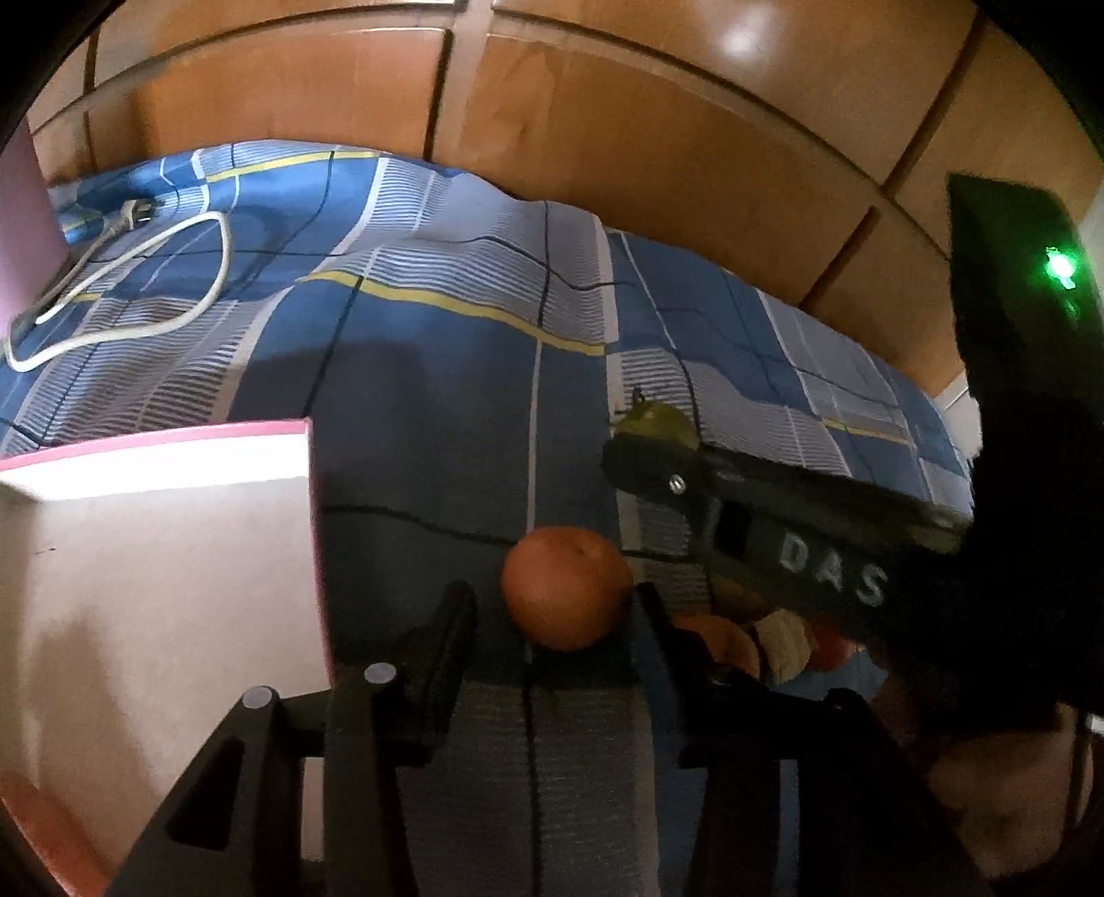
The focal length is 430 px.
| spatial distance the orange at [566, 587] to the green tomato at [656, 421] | 6.8cm |
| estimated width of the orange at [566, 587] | 3.7cm |
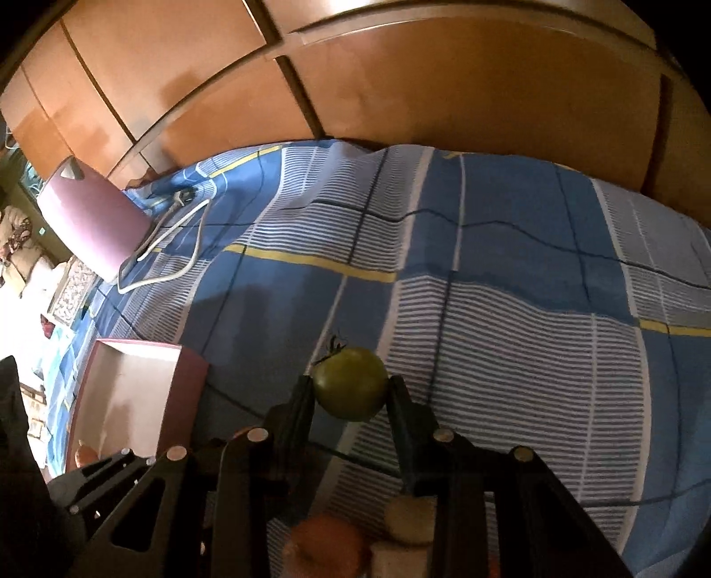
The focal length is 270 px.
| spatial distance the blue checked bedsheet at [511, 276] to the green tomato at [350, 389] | 11.0cm |
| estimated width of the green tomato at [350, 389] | 3.3cm |
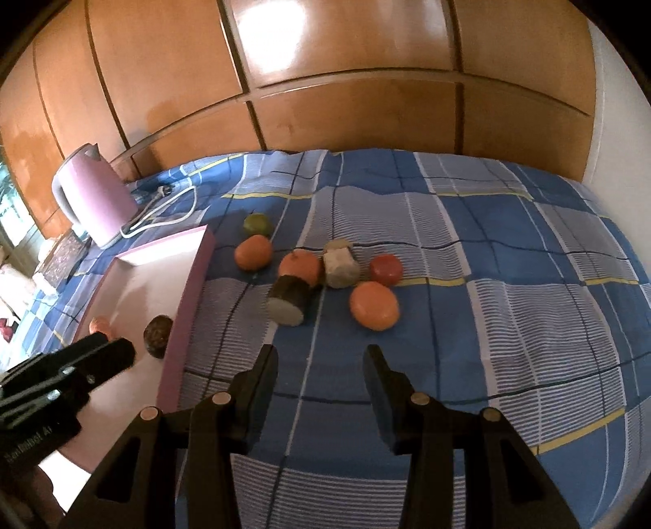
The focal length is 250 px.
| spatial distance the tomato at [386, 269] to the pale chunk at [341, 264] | 3.9cm |
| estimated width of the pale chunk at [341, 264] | 3.0cm |
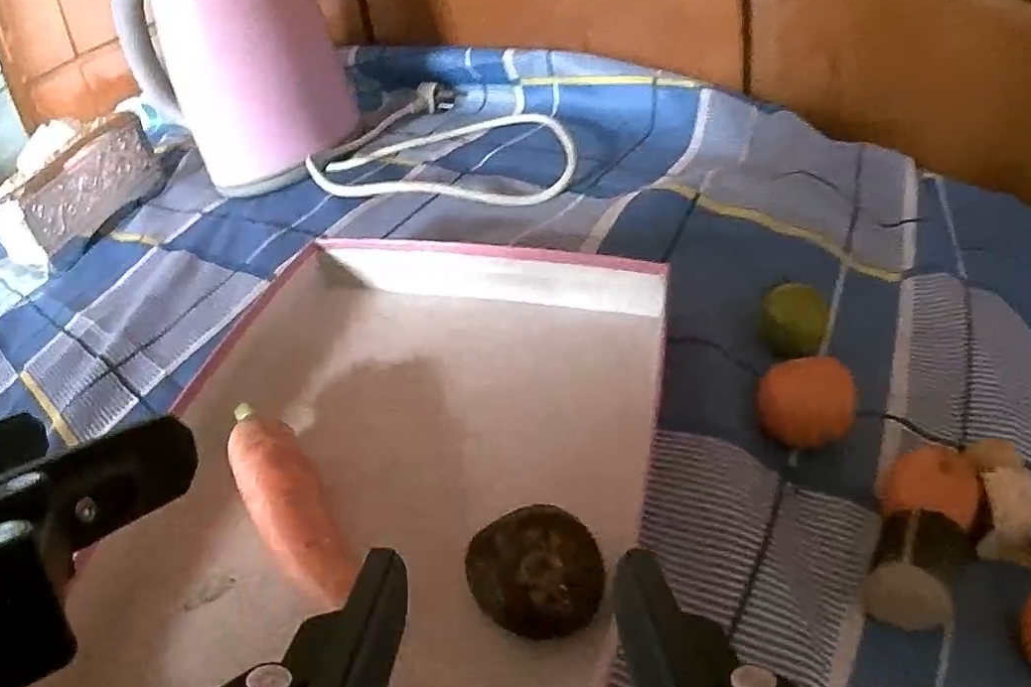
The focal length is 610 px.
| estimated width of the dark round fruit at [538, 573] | 4.1cm |
